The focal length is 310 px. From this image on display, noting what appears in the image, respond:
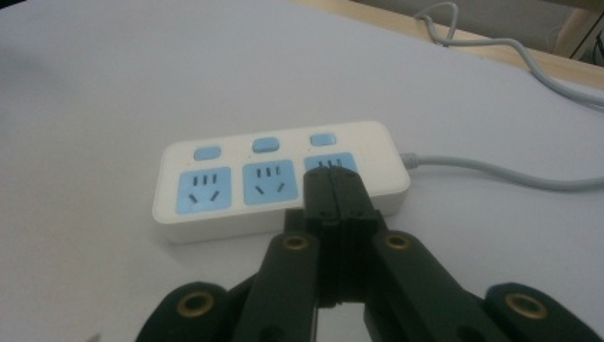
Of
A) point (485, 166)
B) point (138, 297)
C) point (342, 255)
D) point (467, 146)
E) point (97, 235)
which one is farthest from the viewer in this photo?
point (467, 146)

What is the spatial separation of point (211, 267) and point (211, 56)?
0.844 feet

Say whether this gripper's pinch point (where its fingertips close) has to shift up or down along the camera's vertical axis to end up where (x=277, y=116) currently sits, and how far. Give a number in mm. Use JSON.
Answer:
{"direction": "up", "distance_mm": 58}

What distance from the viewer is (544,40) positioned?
1742mm

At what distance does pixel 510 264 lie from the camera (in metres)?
0.197

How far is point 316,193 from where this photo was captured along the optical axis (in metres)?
0.096

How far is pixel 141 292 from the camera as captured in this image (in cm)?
18.8

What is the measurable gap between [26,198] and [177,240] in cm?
13.4

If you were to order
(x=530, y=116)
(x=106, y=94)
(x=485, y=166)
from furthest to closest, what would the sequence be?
1. (x=106, y=94)
2. (x=530, y=116)
3. (x=485, y=166)

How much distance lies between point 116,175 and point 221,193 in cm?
10.9

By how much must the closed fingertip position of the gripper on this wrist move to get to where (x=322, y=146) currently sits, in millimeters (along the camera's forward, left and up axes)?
(112, -7, 24)

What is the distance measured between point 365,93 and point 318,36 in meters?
0.124

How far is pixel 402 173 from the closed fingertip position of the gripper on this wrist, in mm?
113

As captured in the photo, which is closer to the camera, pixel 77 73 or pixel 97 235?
pixel 97 235

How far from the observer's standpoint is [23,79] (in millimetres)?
334

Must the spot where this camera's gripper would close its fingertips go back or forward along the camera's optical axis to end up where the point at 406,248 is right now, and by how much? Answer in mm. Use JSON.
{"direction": "back", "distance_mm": 42}

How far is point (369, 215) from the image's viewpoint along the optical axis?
82 millimetres

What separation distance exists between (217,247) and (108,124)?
17.3 cm

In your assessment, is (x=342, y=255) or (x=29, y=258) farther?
(x=29, y=258)

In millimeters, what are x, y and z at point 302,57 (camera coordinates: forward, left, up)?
(355, -1, 130)

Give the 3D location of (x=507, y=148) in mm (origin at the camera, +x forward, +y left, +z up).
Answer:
(264, -177, 19)

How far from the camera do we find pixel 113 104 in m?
0.304

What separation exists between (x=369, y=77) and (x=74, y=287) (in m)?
0.308

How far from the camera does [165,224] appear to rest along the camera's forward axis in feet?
0.612

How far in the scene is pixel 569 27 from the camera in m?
1.523

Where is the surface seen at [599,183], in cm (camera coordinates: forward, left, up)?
(23.2, -22.4, -0.9)

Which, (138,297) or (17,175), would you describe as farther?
(17,175)
